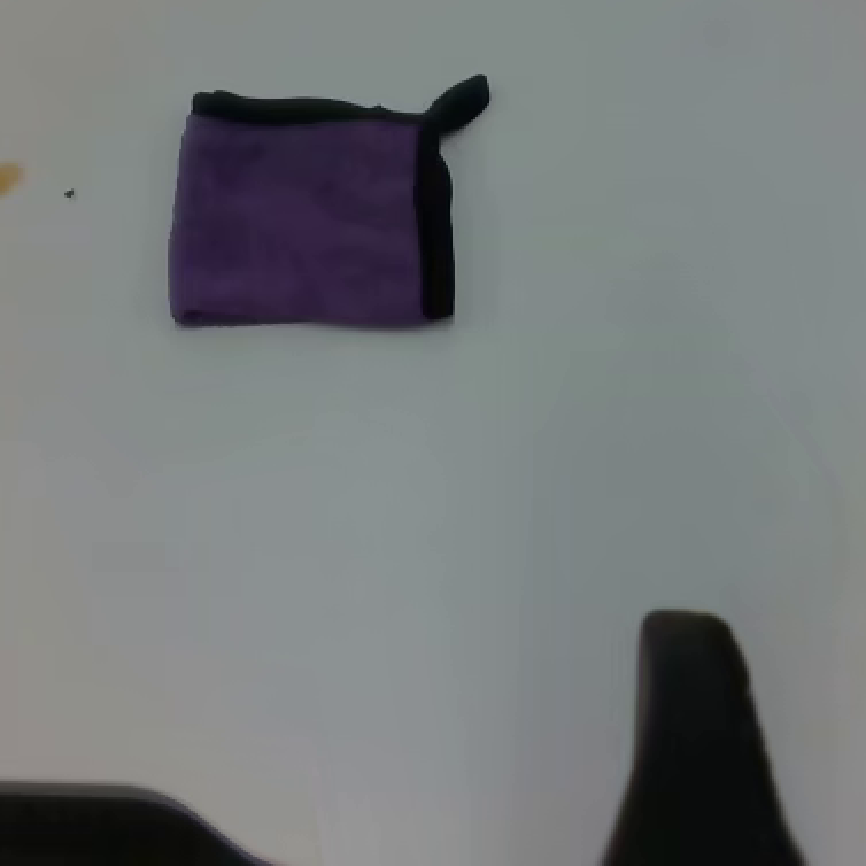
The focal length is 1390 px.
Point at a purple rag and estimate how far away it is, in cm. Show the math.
Position in the image: (308, 200)
Edge pixels: (175, 202), (449, 202)
Apparent size = 449 − 175 = 274 px
Actual size ≈ 11.2 cm
Distance from the camera = focal length × actual size ÷ apparent size = 1390 × 11.2 ÷ 274 = 56.8 cm
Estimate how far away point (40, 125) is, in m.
0.611
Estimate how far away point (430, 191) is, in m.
0.576
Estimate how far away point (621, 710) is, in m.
0.471
